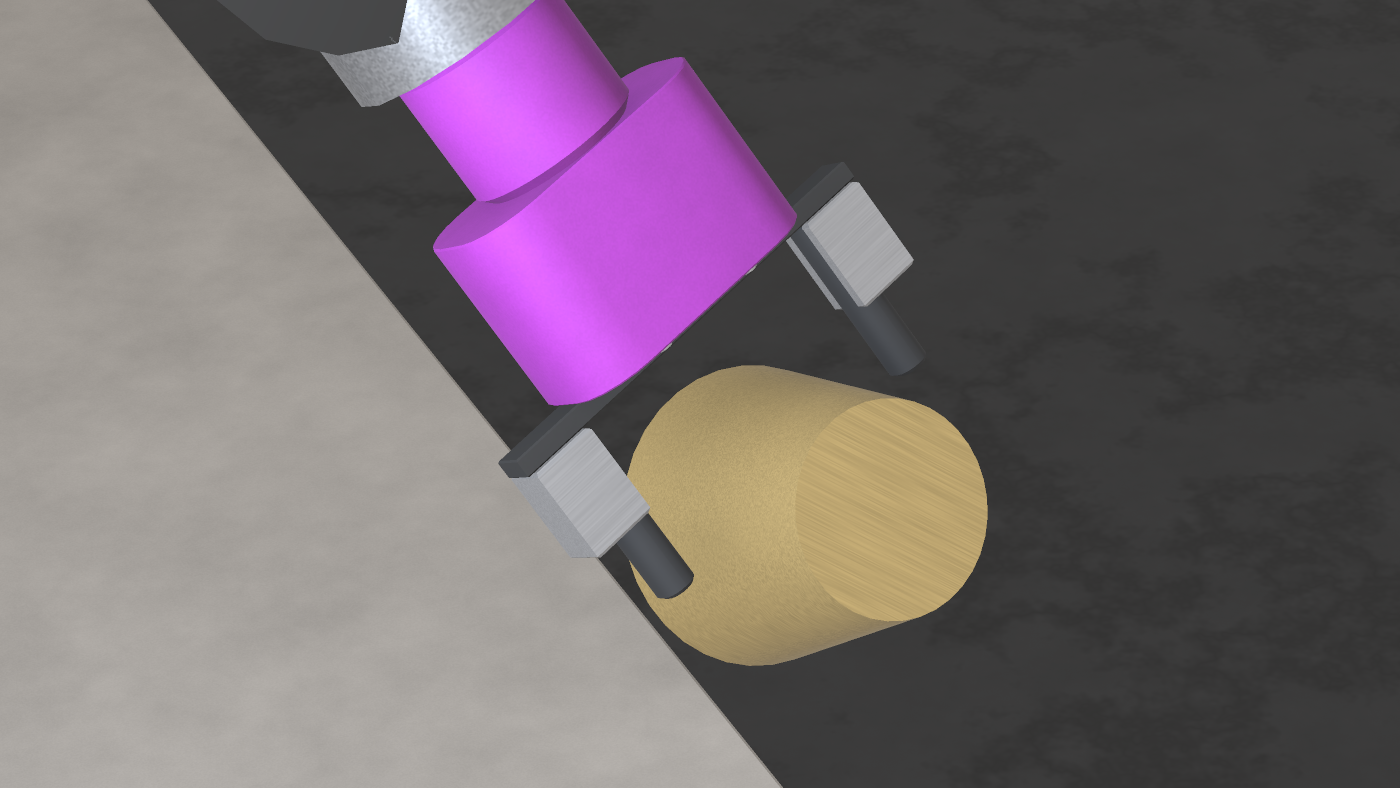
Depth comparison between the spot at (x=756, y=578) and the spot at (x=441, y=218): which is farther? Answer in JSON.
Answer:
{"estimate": "spot at (x=441, y=218)"}
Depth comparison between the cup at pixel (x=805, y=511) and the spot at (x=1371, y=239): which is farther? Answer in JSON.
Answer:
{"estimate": "spot at (x=1371, y=239)"}
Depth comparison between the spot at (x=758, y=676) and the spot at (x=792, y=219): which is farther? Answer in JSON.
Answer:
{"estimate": "spot at (x=758, y=676)"}
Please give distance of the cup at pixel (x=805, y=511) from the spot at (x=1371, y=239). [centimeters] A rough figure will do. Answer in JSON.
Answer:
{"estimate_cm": 233}
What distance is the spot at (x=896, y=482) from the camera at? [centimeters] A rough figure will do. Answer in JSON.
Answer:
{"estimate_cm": 111}
